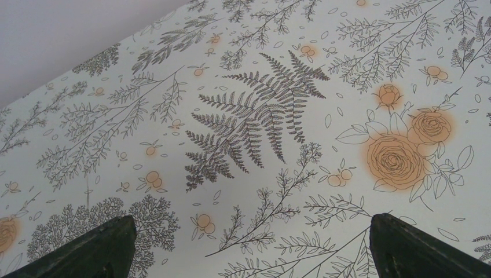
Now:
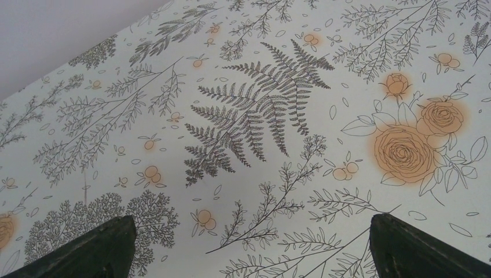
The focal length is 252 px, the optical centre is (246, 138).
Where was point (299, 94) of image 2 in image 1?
[295, 103]
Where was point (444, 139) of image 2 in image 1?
[433, 148]
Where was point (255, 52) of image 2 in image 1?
[253, 63]
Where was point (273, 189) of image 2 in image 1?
[270, 195]
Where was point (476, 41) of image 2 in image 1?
[463, 55]
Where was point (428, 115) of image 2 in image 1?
[418, 125]
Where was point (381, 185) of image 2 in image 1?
[373, 191]
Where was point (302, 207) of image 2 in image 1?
[298, 212]
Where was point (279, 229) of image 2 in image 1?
[276, 233]
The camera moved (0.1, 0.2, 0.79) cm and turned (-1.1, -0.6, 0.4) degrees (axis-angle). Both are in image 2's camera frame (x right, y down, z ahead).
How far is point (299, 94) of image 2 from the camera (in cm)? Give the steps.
In image 1: (295, 103)
Lens distortion: small
With the camera's turn undone = (295, 103) rotated by (1.1, 0.6, -0.4) degrees = (298, 98)
Shift in y = 98 - 94 = 4 px, too small to triangulate
Depth by eye ≈ 20.9 cm
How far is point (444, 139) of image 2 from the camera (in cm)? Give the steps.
In image 1: (433, 148)
Lens distortion: small
With the camera's turn undone = (433, 148) rotated by (1.1, 0.6, -0.4) degrees = (437, 142)
Shift in x = 437 - 444 = -7 px, too small to triangulate
Depth by eye ≈ 17.7 cm
